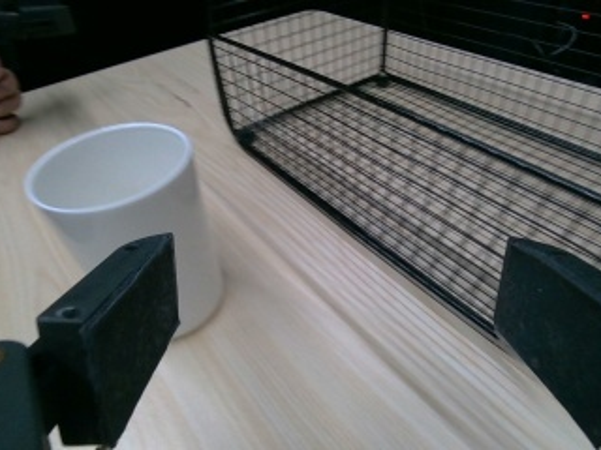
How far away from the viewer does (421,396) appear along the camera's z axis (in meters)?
0.200

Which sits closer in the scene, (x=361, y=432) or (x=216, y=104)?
(x=361, y=432)

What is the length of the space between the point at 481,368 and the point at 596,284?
15.6 centimetres

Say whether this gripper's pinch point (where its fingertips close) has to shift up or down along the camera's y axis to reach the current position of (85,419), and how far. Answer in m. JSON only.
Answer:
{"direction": "down", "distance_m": 0.024}

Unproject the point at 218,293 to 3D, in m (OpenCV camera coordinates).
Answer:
(-0.048, 0.040, 0.240)

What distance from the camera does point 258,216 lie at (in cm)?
30.8

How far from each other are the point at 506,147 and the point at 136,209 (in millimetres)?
314

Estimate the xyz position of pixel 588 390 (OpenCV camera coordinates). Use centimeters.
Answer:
(5.0, 2.9, 7.1)

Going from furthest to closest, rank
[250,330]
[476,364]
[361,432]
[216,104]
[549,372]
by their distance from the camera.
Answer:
[216,104] → [250,330] → [476,364] → [361,432] → [549,372]

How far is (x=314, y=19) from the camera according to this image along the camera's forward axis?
0.668 metres

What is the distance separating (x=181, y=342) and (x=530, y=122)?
1.167 feet

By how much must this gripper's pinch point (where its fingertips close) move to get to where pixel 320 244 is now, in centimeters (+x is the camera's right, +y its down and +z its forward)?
(0.6, 0.7, 17.1)

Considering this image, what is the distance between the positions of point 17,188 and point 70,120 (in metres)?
0.126

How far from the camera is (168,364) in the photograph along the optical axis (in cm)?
22.1

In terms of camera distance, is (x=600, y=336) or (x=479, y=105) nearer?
(x=600, y=336)

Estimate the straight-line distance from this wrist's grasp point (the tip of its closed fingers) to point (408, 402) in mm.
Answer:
126

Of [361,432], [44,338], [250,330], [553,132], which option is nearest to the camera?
[44,338]

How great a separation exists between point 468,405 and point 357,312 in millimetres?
74

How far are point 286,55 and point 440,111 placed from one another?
24.7 centimetres

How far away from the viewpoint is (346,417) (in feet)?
0.640

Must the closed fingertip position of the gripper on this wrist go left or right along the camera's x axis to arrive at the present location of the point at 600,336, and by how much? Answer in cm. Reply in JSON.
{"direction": "right", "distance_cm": 4.2}

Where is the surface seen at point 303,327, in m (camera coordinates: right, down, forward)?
(0.002, 0.059, 0.234)

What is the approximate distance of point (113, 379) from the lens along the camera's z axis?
0.220ft

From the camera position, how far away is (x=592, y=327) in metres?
0.070

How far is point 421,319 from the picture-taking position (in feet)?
0.766

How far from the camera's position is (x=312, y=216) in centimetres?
30.5

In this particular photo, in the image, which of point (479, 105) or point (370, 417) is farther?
point (479, 105)
